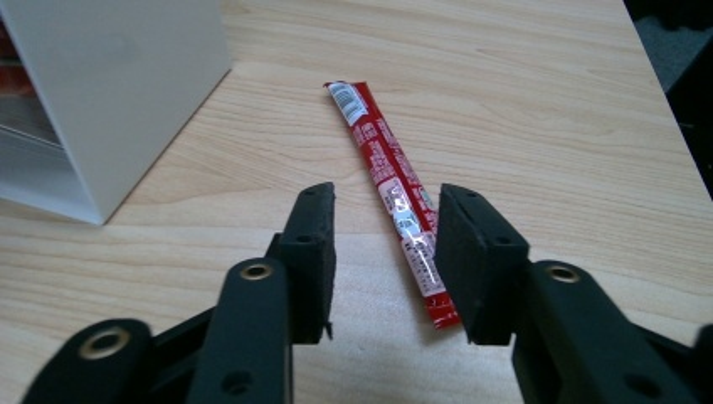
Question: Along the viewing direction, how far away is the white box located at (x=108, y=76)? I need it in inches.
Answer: Roughly 5.6 inches

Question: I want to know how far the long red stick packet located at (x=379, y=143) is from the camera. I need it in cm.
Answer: Roughly 17.9 centimetres

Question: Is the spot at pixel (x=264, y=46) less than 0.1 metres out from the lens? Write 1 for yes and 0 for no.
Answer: 0

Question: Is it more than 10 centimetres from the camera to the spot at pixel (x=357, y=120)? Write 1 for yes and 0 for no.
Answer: 1

